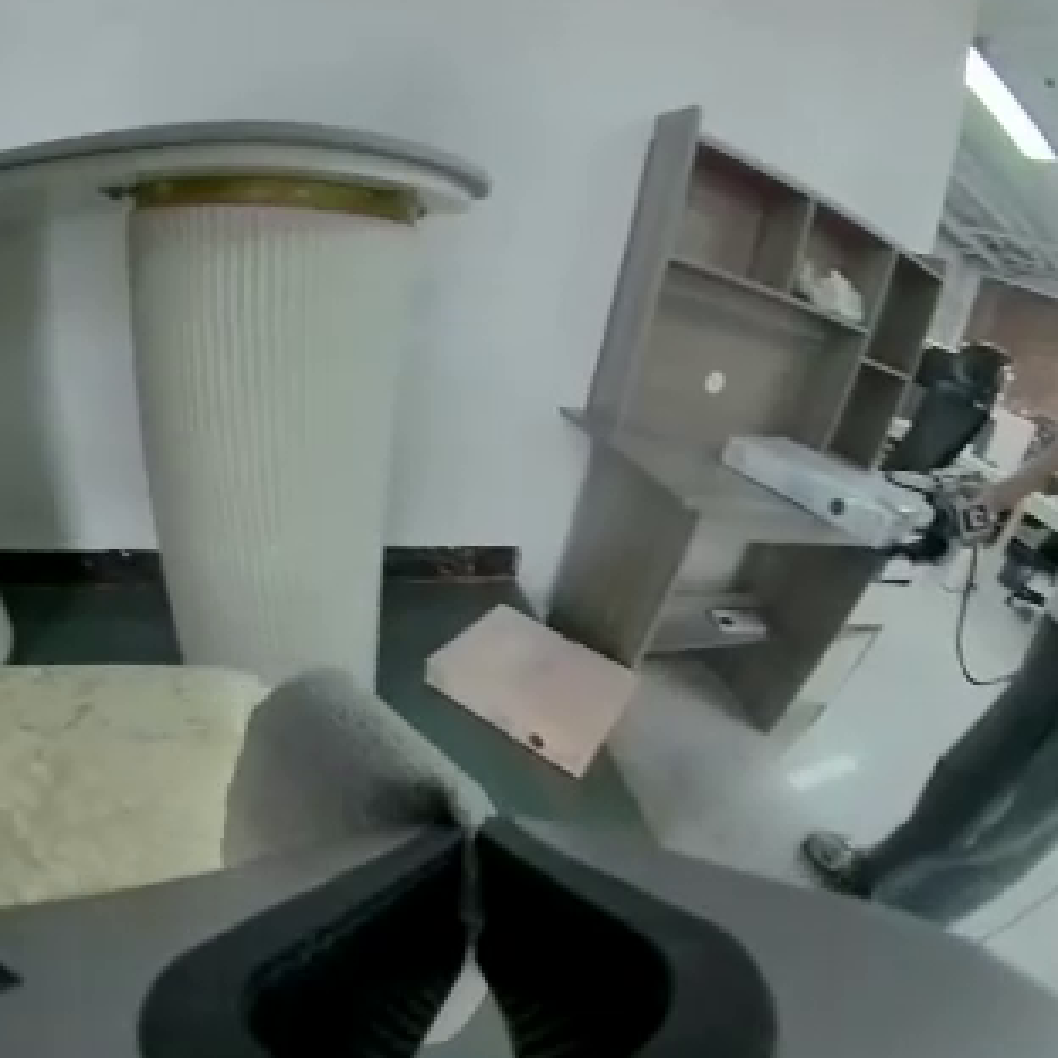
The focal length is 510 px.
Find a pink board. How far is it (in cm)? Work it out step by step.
Position in the image: (530, 679)
Edge pixels: (456, 634), (609, 728)
Size in pixels = sqrt((609 - 456)^2 + (728 - 634)^2) = 180 px
Real size ≈ 33.7 cm
Distance from the camera = focal length * real size / size in pixels = 510 * 33.7 / 180 = 95.5 cm
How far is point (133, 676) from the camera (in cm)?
30.1
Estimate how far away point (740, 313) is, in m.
1.074
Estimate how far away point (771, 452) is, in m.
0.915
